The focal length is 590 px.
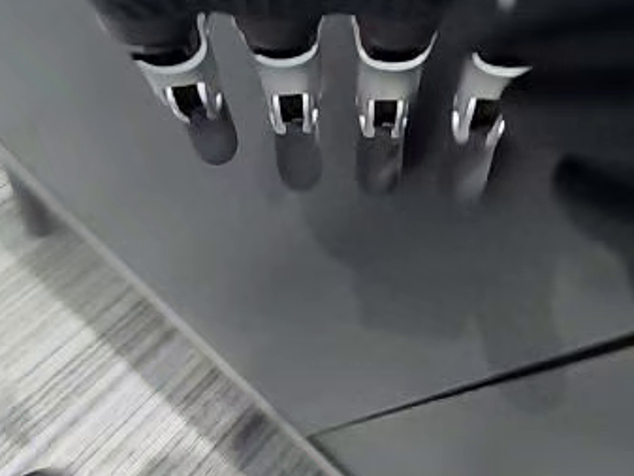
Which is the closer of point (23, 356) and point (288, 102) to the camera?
point (288, 102)

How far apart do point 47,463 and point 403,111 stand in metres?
0.575

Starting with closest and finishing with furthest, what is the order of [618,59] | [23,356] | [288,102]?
[618,59]
[288,102]
[23,356]

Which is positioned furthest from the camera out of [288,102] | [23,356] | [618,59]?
[23,356]

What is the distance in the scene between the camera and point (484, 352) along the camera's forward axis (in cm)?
23.2

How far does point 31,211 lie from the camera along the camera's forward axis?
2.292 feet

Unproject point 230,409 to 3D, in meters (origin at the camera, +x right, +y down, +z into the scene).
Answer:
(-0.095, 0.189, 0.654)

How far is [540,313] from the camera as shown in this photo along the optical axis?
200mm

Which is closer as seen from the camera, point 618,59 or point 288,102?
point 618,59

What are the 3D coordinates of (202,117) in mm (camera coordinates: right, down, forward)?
(-31, -33, 164)

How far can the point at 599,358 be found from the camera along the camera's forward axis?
195 millimetres

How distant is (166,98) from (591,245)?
0.422 feet

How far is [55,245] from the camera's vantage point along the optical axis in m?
0.683

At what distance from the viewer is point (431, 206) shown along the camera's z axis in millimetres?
203

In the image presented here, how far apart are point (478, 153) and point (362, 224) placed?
0.243 ft

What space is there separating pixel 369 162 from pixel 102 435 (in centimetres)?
54.3

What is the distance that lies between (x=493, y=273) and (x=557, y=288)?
2.2cm

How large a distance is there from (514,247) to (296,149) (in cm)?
8.0

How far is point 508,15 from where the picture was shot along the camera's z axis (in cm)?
7.0

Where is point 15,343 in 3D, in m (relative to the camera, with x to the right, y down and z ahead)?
(-0.308, 0.109, 0.626)

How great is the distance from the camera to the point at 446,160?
18.1 centimetres

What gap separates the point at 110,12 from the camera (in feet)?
0.325

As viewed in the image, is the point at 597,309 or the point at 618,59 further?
the point at 597,309
